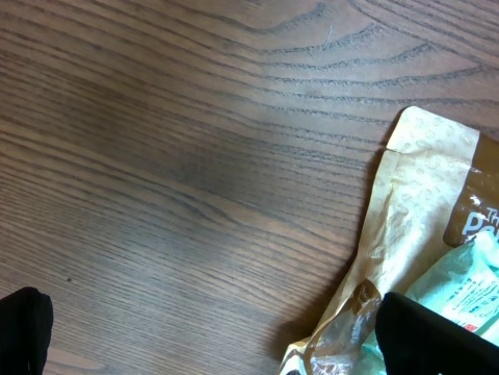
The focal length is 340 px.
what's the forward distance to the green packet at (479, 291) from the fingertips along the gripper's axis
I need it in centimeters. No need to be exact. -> ~5 centimeters
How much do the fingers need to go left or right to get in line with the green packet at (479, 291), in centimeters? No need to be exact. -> right by 13 centimeters
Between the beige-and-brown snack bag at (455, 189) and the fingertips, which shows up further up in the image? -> the beige-and-brown snack bag at (455, 189)
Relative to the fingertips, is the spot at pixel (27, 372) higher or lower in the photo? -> lower
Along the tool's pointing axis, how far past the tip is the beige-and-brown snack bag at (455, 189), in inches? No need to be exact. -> ~4 inches
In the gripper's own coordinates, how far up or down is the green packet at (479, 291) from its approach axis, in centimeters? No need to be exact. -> down by 4 centimeters
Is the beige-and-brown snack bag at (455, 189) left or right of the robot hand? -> right
